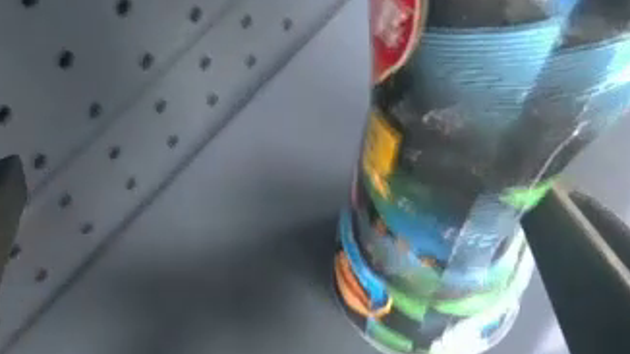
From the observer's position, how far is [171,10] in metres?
0.215

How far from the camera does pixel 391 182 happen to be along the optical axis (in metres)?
0.154

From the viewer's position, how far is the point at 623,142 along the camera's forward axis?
0.287 m

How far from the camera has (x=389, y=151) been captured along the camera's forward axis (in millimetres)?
147

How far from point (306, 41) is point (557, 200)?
0.677 ft

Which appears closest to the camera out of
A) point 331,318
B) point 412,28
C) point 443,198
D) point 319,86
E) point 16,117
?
point 412,28

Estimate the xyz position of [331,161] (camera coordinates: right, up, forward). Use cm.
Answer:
(0.6, 0.7, 27.7)

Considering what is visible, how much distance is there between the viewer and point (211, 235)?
0.851 feet

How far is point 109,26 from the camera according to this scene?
0.193 metres

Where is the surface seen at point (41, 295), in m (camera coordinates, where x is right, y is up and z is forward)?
(-0.107, -0.046, 0.234)

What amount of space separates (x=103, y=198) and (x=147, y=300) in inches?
1.76

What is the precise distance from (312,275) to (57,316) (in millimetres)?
104

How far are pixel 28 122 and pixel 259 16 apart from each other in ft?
0.372

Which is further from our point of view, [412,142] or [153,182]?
[153,182]

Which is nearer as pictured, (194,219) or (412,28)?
(412,28)

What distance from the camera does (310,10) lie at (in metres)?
0.295

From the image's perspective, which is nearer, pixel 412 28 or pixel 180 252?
pixel 412 28

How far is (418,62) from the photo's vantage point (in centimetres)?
12.0

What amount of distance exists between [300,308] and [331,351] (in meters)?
0.020

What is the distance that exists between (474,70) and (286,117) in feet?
0.592

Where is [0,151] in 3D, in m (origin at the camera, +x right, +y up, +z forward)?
(-0.095, 0.008, 0.181)

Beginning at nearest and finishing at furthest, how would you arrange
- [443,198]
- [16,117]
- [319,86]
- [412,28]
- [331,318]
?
[412,28] < [443,198] < [16,117] < [331,318] < [319,86]

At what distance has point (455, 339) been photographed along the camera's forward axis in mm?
209
